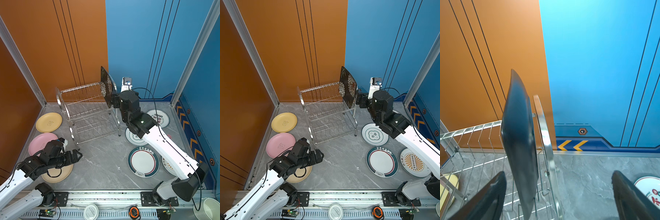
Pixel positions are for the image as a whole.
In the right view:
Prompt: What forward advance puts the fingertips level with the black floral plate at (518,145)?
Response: 2.9 centimetres forward.

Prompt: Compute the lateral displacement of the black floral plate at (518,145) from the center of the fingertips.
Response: About 3.7 centimetres left, I think.

